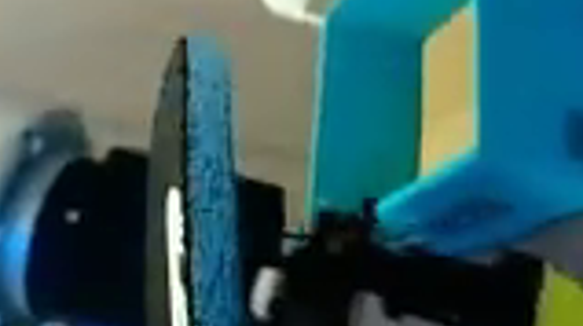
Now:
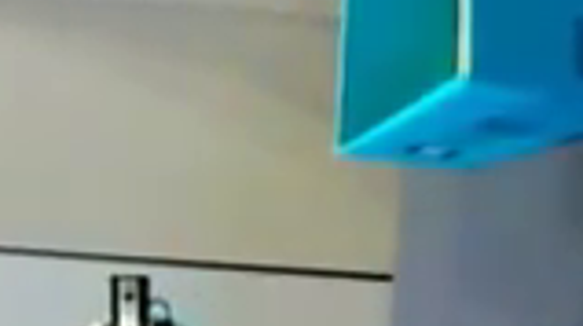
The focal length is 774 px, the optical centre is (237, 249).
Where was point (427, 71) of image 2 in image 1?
[396, 170]
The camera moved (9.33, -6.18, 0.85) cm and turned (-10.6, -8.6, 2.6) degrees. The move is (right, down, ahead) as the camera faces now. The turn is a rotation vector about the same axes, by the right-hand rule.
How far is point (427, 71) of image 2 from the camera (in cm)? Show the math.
Match in image 1: (396, 170)
Lens distortion: too large to triangulate
Depth by eye ≈ 82.9 cm
